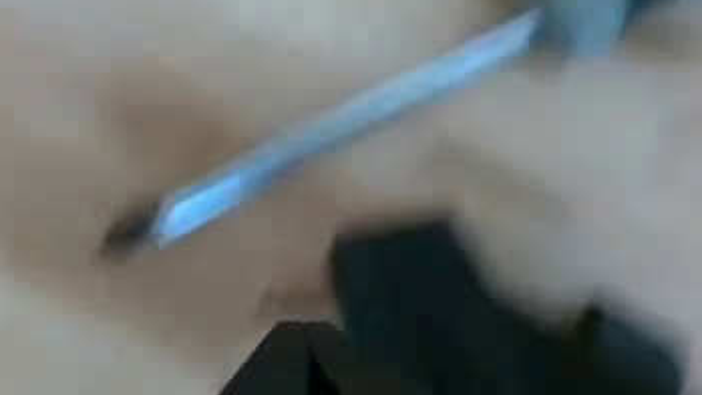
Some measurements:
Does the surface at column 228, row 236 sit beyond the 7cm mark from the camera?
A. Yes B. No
A. Yes
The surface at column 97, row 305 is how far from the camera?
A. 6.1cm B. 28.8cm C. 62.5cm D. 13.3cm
D. 13.3cm
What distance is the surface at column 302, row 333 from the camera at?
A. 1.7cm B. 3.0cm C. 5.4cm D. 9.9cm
D. 9.9cm
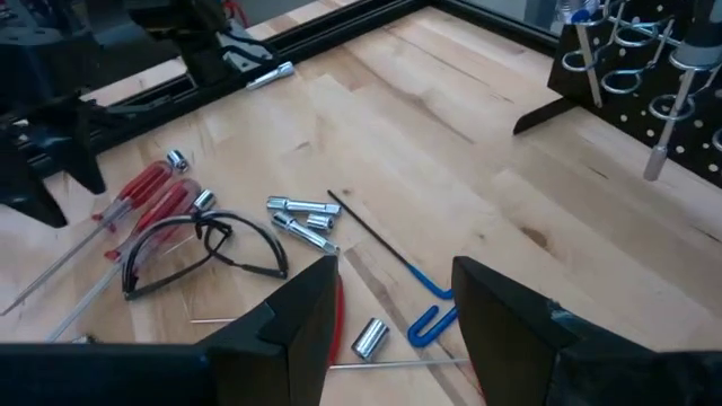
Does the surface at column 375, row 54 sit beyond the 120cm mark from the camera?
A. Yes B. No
B. No
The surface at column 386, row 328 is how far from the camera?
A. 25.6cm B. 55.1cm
A. 25.6cm
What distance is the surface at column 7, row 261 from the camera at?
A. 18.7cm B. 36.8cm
B. 36.8cm
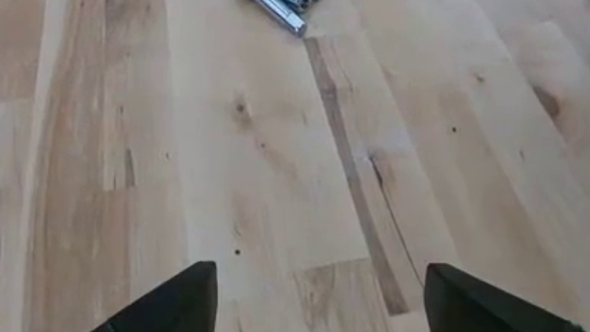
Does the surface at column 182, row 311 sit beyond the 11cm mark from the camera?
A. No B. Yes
A. No
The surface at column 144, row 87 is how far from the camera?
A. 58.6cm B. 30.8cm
B. 30.8cm
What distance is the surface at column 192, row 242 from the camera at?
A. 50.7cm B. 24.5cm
B. 24.5cm
